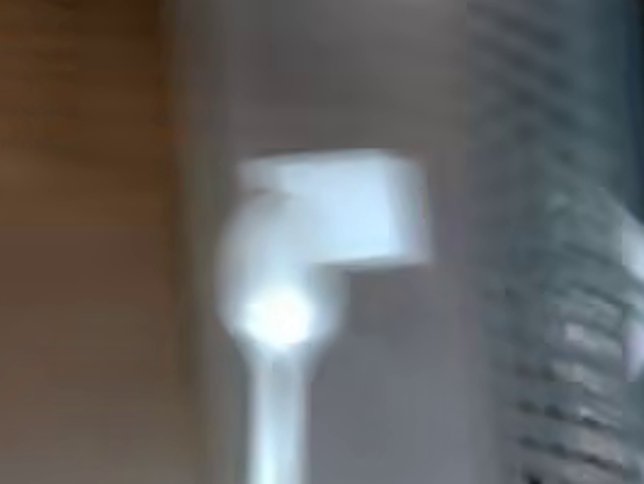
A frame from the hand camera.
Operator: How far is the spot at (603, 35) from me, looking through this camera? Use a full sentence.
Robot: From the viewpoint of this photo, the spot at (603, 35) is 36.4 cm away.
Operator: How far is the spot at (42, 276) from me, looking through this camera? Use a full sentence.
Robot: From the viewpoint of this photo, the spot at (42, 276) is 30.1 cm away.
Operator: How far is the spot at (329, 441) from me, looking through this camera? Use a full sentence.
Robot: From the viewpoint of this photo, the spot at (329, 441) is 32.2 cm away.
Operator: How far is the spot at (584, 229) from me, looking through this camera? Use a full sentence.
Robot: From the viewpoint of this photo, the spot at (584, 229) is 35.4 cm away.
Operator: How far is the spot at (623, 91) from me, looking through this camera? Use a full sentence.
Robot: From the viewpoint of this photo, the spot at (623, 91) is 36.3 cm away.
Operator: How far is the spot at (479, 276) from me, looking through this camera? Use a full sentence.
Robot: From the viewpoint of this photo, the spot at (479, 276) is 33.9 cm away.
